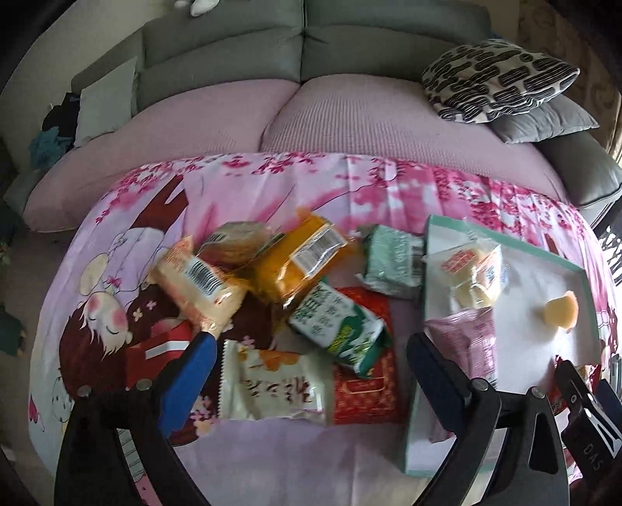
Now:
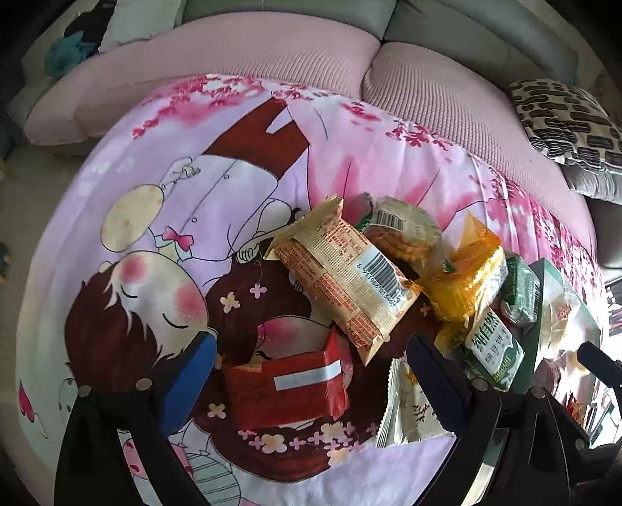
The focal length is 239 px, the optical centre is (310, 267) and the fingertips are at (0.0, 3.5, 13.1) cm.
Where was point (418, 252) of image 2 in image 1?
[240, 254]
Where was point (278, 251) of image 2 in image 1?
[152, 277]
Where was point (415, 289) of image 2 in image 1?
[231, 281]
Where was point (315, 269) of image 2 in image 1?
[164, 282]
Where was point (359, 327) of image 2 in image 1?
[190, 314]
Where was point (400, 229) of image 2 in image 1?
[221, 241]
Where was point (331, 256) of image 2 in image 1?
[170, 271]
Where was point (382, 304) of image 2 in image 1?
[200, 294]
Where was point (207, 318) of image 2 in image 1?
[127, 326]
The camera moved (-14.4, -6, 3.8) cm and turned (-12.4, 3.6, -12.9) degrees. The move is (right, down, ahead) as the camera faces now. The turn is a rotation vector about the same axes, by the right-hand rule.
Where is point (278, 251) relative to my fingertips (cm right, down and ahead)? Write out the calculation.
Match in image 1: (152, 277)
Lens distortion: too large to triangulate
Depth by eye ≈ 14.7 cm
Right of the camera = (x - centre x) * depth / focal length = (278 - 310) * 14.7 / 239 = -2.0 cm
Down from the camera = (y - centre y) * depth / focal length = (251 - 267) * 14.7 / 239 = -1.0 cm
Offset = (right, down, depth) - fingertips = (-2.0, -1.0, 14.7) - (0.0, 3.5, 13.1) = (-2.0, -4.5, 1.6) cm
Is that point where the fingertips would close? no
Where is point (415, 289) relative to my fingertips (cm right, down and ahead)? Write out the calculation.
Match in image 1: (231, 281)
Lens distortion: small
Corrected for the turn = (231, 281) rotated by (12.4, -3.6, 12.9) degrees = (217, 208)
Parallax in x = 217 - 415 = -198 px
Pixels from centre = 217 - 310 = -93 px
Depth = (focal length * move right - pixels from centre * move ahead) / parallax = (239 * (-14.4) - (-93) * 3.8) / (-198) = (-3441.6 - (-353.4)) / (-198) = -3088.2 / (-198) = 15.6 cm
Right of the camera ≈ 7.4 cm
Down from the camera ≈ 1.5 cm
Offset = (right, down, depth) - fingertips = (7.4, 1.5, 15.6) - (0.0, 3.5, 13.1) = (7.4, -2.0, 2.5) cm
Is that point where the fingertips would close? no
